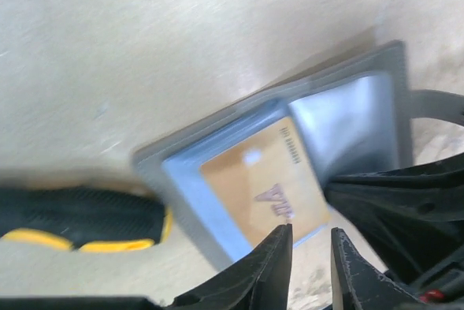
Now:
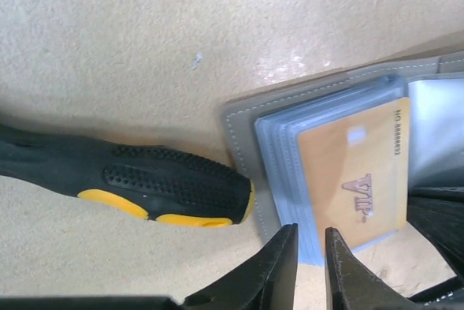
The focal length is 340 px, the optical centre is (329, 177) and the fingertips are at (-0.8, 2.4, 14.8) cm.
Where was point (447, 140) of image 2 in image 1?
[345, 137]
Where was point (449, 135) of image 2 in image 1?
[345, 133]
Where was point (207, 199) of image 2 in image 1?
[125, 226]
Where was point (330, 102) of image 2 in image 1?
[223, 134]
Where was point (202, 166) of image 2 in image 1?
[117, 201]
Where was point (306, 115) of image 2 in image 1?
[204, 149]
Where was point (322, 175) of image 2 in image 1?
[232, 193]
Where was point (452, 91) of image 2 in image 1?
[329, 100]
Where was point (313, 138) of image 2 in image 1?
[213, 166]
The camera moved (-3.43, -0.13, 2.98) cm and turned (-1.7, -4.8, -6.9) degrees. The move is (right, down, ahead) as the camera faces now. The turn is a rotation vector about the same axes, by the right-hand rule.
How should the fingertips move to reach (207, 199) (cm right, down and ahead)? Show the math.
Same point in image 1: (125, 226)
Lens distortion: small
With the camera's turn undone = (125, 226) rotated by (1.7, 4.8, 6.9) degrees = (159, 192)
Parallax in x = 159 - 207 = -48 px
Pixels from centre = 159 - 329 = -170 px
Depth = (focal length * move right - pixels from centre * move ahead) / parallax = (340 * (-3.43) - (-170) * 2.98) / (-48) = (-1166.2 - (-506.6)) / (-48) = -659.6 / (-48) = 13.7 cm
Right of the camera = (x - centre x) * depth / focal length = (207 - 329) * 13.7 / 340 = -4.9 cm
Down from the camera = (y - centre y) * depth / focal length = (199 - 177) * 13.7 / 340 = 0.9 cm
Offset = (right, down, depth) - fingertips = (-4.9, 0.9, 13.7) - (-0.8, 2.4, 14.8) = (-4.1, -1.5, -1.1) cm
Would the fingertips close on that exact spot? maybe
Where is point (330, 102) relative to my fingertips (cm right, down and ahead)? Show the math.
Same point in image 1: (223, 134)
Lens distortion: small
With the camera's turn undone = (223, 134) rotated by (1.7, 4.8, 6.9) degrees = (259, 114)
Parallax in x = 259 - 330 = -71 px
Pixels from centre = 259 - 329 = -70 px
Depth = (focal length * move right - pixels from centre * move ahead) / parallax = (340 * (-3.43) - (-70) * 2.98) / (-71) = (-1166.2 - (-208.6)) / (-71) = -957.6 / (-71) = 13.5 cm
Right of the camera = (x - centre x) * depth / focal length = (330 - 329) * 13.5 / 340 = 0.0 cm
Down from the camera = (y - centre y) * depth / focal length = (102 - 177) * 13.5 / 340 = -3.0 cm
Offset = (right, down, depth) - fingertips = (0.0, -3.0, 13.5) - (-0.8, 2.4, 14.8) = (0.8, -5.4, -1.3) cm
Would the fingertips close on that exact spot? no
